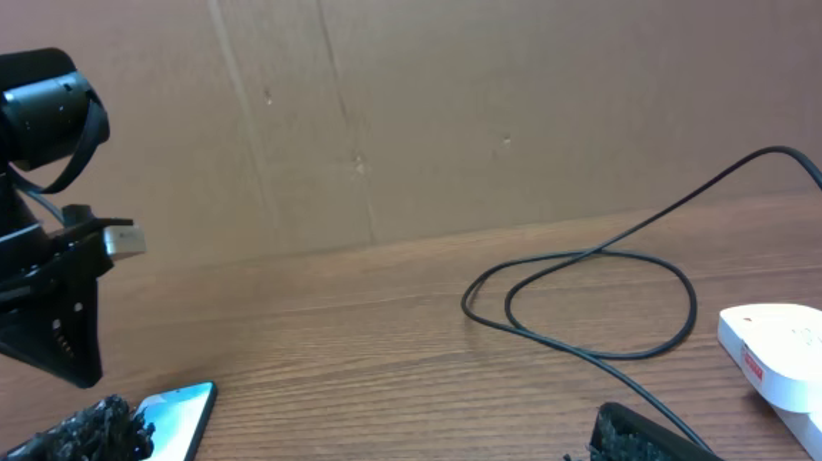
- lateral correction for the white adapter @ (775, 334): 255 mm to the right
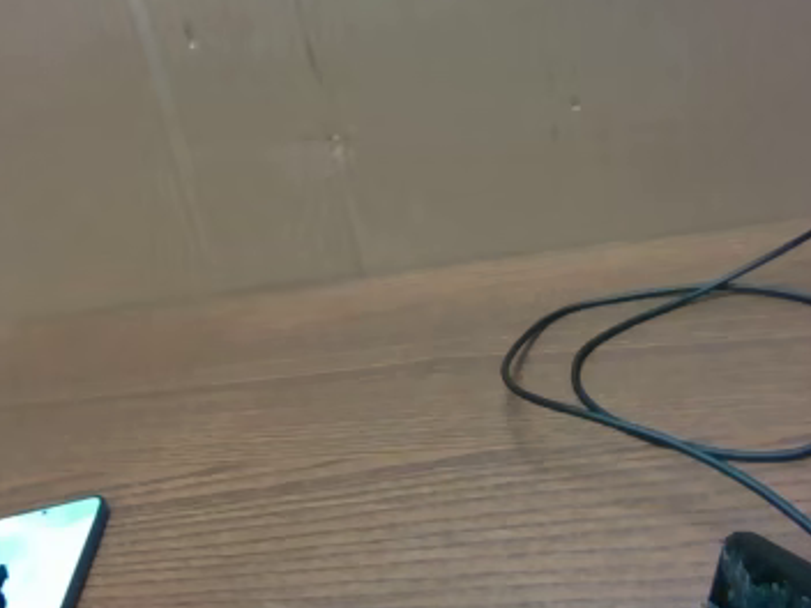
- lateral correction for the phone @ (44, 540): 172 mm to the left
